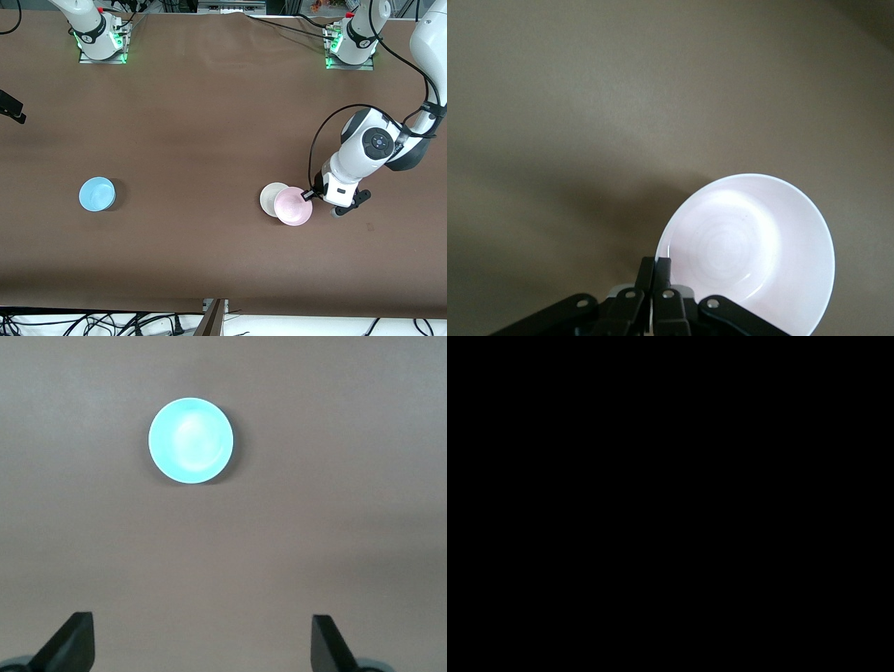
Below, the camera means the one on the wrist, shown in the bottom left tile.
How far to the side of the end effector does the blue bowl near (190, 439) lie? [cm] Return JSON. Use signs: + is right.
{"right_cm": -4.7}
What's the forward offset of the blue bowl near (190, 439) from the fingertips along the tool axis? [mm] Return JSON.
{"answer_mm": 414}
